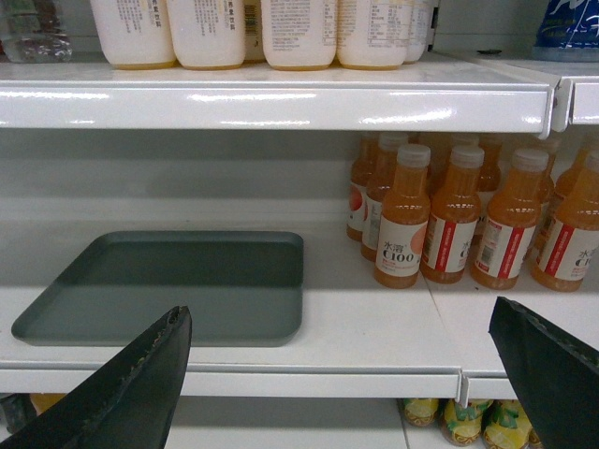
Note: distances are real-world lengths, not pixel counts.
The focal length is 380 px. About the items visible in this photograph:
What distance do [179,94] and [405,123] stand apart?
6.55 inches

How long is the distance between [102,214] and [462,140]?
627mm

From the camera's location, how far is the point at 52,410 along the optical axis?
6.5 cm

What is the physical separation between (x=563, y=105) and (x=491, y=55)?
0.898ft

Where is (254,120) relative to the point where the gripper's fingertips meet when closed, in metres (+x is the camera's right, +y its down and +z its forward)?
(-0.048, -0.105, 0.175)

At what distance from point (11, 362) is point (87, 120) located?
0.31 m

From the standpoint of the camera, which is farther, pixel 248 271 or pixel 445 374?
pixel 248 271

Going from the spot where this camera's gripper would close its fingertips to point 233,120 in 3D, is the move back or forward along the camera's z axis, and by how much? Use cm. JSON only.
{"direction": "forward", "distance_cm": 17.4}

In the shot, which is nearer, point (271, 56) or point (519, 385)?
point (519, 385)

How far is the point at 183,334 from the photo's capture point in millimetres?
93

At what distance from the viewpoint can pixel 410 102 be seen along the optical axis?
0.889ft

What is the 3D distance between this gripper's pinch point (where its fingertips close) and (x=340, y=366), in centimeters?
33.0

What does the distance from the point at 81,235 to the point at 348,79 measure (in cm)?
57.9

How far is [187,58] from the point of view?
324mm

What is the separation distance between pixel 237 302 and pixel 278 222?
224 millimetres

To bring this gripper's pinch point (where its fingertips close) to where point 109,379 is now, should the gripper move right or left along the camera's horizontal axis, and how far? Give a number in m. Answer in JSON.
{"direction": "left", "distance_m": 0.047}

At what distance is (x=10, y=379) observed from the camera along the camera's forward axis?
406 mm

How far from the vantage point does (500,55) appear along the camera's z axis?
0.49 metres

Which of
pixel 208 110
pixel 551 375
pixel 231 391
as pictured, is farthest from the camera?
pixel 231 391

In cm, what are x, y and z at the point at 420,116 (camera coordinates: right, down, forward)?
(8.4, -8.5, 27.5)

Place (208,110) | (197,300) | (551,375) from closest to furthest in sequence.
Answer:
(551,375)
(208,110)
(197,300)

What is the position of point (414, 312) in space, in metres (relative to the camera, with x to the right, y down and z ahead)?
(0.139, 0.105, 0.483)

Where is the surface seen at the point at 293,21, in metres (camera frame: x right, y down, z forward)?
(-0.011, -0.169, 0.300)

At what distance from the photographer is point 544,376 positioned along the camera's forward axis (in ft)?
0.27

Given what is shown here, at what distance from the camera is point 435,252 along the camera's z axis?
51.6 cm

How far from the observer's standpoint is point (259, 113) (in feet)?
0.90

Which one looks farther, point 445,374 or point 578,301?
point 578,301
